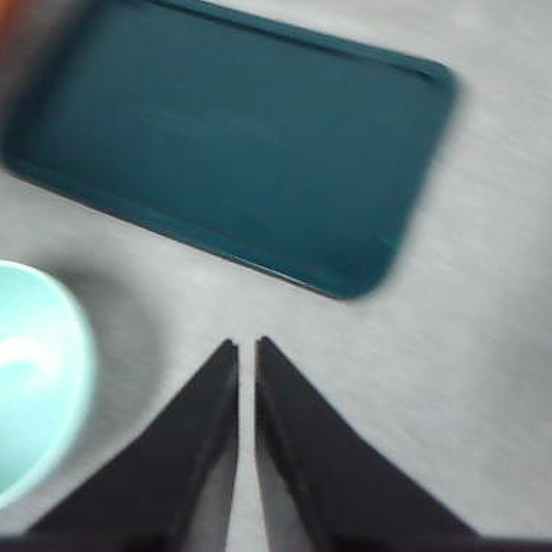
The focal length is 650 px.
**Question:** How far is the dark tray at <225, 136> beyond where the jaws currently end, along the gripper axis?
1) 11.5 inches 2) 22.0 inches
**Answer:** 1)

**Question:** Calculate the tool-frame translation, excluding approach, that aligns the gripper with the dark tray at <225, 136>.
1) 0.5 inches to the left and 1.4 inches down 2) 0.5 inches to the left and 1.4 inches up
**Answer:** 1)

